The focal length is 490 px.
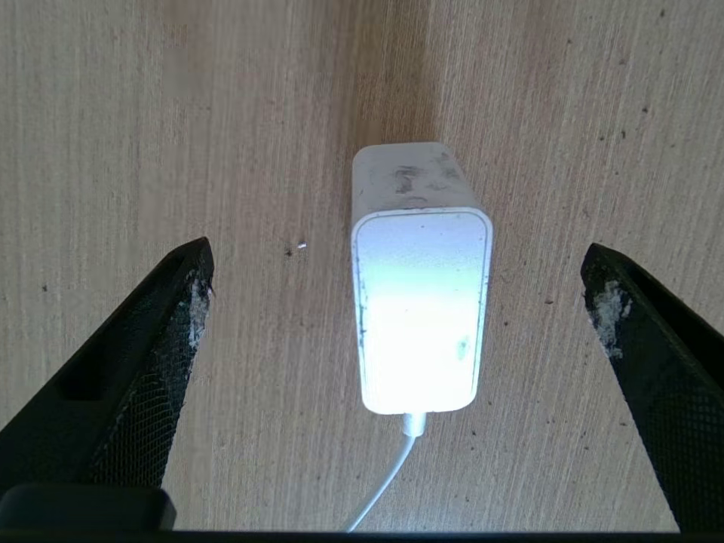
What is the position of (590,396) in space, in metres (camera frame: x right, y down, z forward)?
(0.084, 0.046, 0.181)

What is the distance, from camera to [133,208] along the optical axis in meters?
0.174

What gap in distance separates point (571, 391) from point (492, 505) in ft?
0.177

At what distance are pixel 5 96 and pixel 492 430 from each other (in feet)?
0.693

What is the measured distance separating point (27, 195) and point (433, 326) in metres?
0.152

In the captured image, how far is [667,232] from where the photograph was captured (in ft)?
0.560

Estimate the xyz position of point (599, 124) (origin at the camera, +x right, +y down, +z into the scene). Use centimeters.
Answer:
(8.0, -4.9, 16.6)

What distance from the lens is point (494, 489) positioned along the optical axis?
0.187 m

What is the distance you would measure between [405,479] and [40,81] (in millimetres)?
194

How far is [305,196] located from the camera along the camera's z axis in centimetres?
17.2

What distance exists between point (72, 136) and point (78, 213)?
2.7 centimetres

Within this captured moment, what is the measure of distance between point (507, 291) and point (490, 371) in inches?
1.19

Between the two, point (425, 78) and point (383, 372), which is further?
point (425, 78)

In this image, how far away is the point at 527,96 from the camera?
16.5 cm

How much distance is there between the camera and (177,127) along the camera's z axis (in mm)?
169

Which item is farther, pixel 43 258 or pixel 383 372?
pixel 43 258

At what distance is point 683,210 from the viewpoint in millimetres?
169

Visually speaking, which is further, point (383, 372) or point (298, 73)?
point (298, 73)

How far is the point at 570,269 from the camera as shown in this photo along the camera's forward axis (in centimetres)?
17.3

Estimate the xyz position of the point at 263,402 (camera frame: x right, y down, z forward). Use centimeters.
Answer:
(-3.7, 4.9, 18.3)

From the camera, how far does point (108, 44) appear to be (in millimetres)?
166
